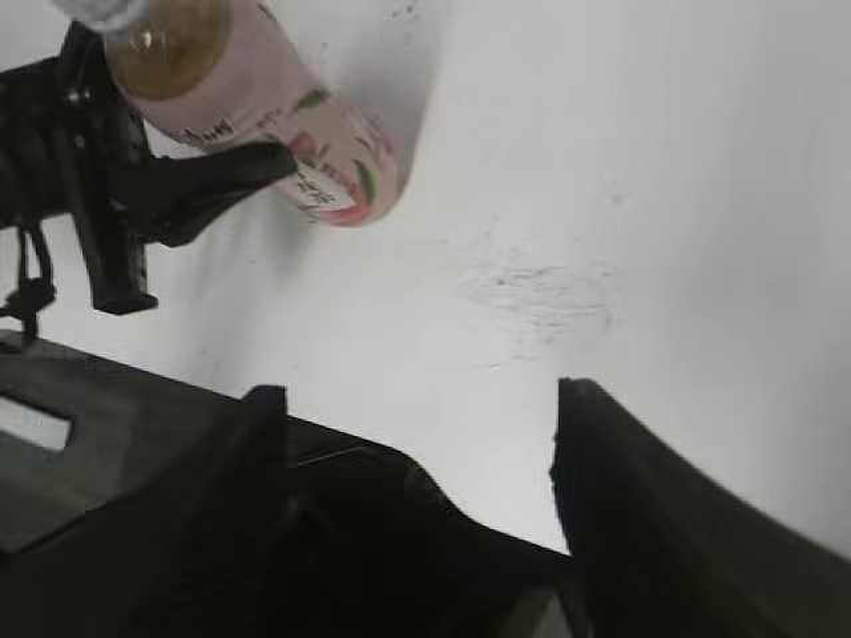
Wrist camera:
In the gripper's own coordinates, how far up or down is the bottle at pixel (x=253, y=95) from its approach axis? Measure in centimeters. 3.9 up
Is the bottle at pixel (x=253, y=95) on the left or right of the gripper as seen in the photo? left
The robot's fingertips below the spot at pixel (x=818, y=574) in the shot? no
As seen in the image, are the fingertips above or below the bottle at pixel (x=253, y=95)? below
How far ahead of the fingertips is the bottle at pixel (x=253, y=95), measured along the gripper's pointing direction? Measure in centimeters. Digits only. 15.7
